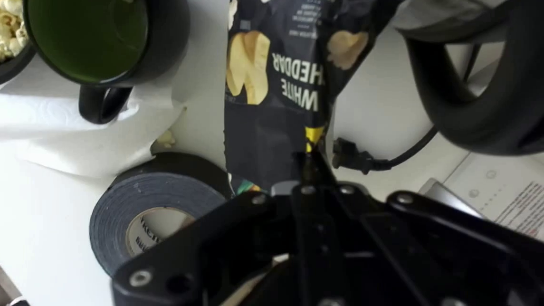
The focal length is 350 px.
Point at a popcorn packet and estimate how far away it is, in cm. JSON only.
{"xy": [312, 10], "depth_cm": 14.2}
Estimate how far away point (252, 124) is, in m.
0.182
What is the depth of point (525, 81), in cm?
14.3
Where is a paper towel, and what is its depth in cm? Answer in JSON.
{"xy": [32, 119], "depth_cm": 29.9}
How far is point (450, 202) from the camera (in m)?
0.349
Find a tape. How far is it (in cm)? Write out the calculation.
Location: (179, 183)
Edge pixels: (90, 241), (211, 163)
Apparent span = sqrt((211 - 90)**2 + (241 - 163)**2) = 144 px
Actual span ~ 14.0 cm
Distance from the camera = focal length * actual span / apparent span = 350 * 14.0 / 144 = 34.0 cm
